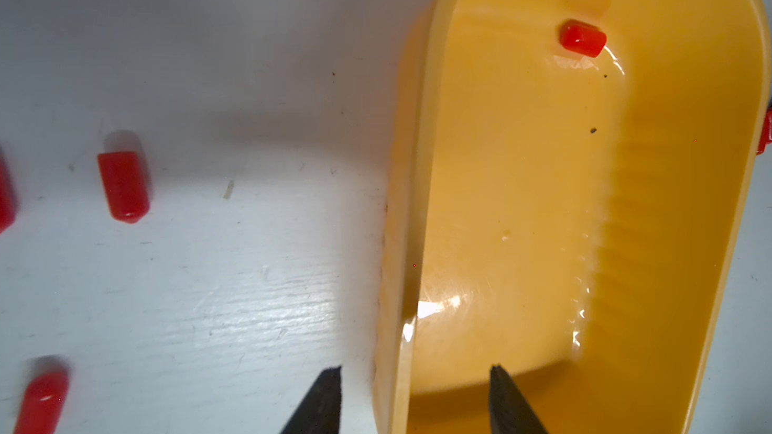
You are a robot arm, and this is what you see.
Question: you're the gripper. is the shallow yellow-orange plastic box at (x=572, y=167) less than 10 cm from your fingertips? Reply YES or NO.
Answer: NO.

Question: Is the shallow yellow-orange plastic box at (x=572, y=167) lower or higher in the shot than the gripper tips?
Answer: Higher.

